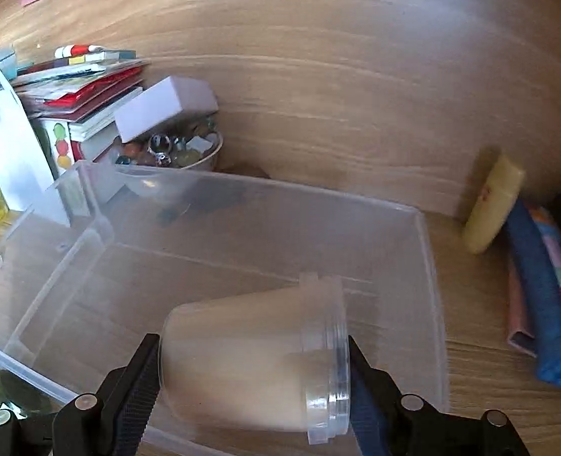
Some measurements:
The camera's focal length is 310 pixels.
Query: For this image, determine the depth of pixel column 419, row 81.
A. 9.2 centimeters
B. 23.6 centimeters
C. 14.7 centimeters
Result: B.
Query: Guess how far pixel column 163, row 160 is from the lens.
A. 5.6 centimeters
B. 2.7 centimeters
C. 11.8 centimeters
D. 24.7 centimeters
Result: D.
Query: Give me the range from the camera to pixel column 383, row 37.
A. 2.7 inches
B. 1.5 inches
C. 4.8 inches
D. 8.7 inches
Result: D.
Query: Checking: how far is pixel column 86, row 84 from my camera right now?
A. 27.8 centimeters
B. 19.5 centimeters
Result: B.
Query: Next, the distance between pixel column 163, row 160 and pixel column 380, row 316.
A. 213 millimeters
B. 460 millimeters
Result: A.
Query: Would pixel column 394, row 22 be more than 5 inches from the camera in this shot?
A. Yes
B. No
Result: A.
